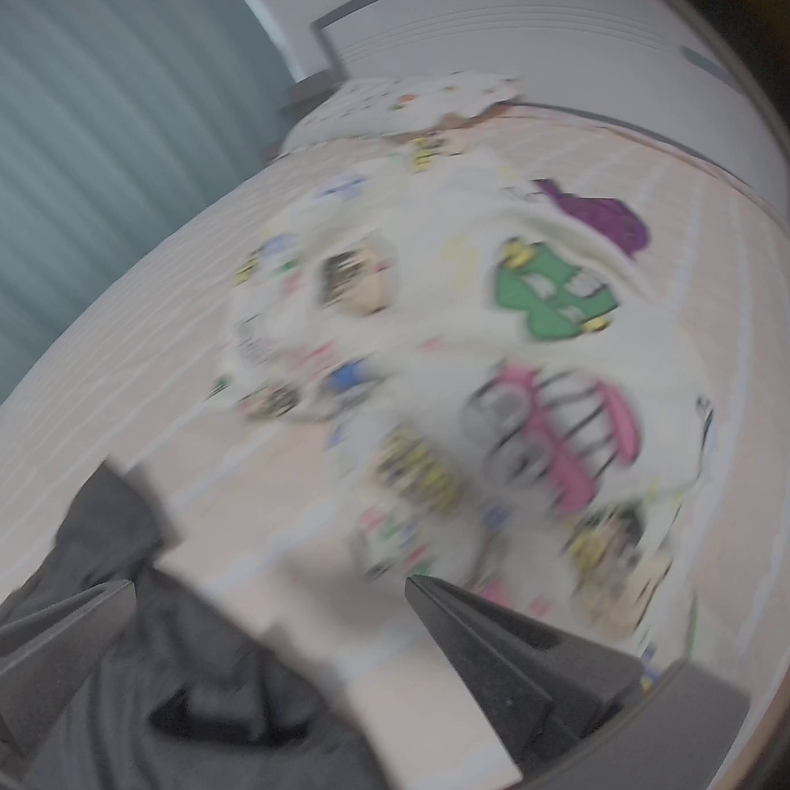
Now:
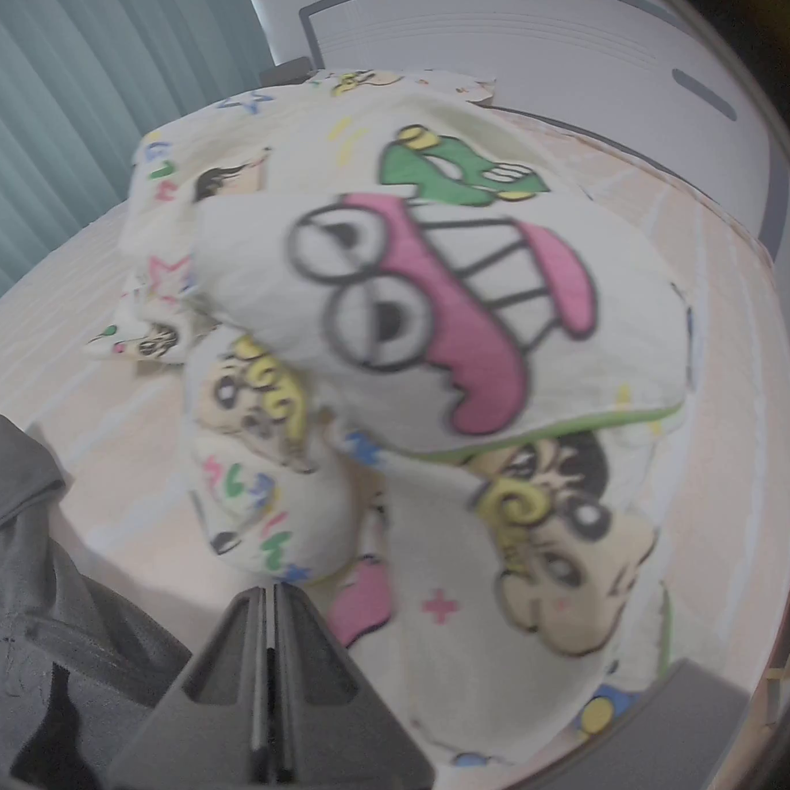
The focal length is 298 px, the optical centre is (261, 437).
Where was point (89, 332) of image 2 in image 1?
[188, 375]
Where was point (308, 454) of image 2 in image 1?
[454, 510]
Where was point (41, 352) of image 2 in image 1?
[135, 389]
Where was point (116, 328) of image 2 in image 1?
[229, 379]
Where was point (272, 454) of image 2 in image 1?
[422, 509]
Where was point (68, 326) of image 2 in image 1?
[158, 364]
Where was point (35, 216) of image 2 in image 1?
[92, 249]
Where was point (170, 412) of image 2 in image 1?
[292, 455]
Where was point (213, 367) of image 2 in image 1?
[376, 445]
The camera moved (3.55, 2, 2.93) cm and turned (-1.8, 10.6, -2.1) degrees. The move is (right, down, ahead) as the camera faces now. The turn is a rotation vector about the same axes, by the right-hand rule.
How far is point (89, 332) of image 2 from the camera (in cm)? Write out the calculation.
Same point in image 1: (188, 375)
Lens distortion: too large to triangulate
Depth ≈ 26.1 cm
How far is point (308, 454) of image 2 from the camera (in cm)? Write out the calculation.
Same point in image 1: (454, 510)
Lens distortion: too large to triangulate
Depth ≈ 7.3 cm
